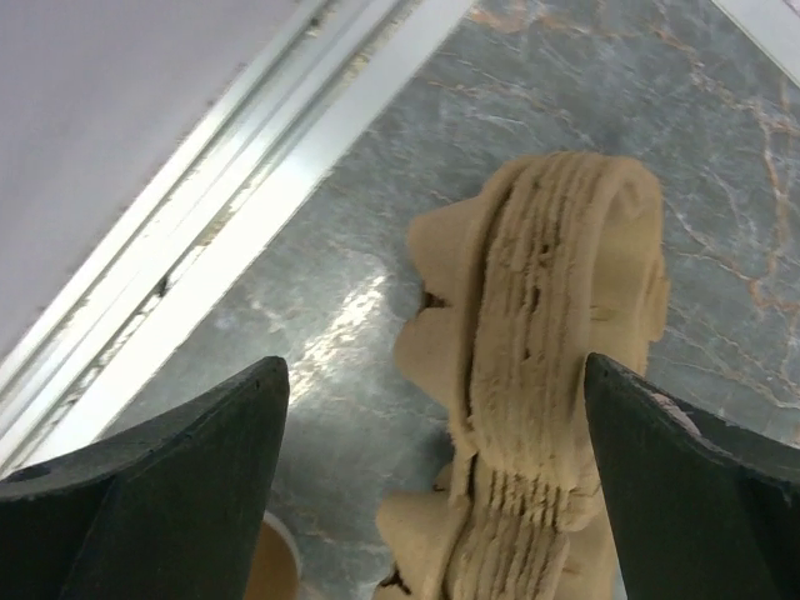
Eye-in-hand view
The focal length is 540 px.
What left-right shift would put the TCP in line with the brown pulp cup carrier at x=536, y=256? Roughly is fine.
31 millimeters to the right

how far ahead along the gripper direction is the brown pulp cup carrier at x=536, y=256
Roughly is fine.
33 millimeters

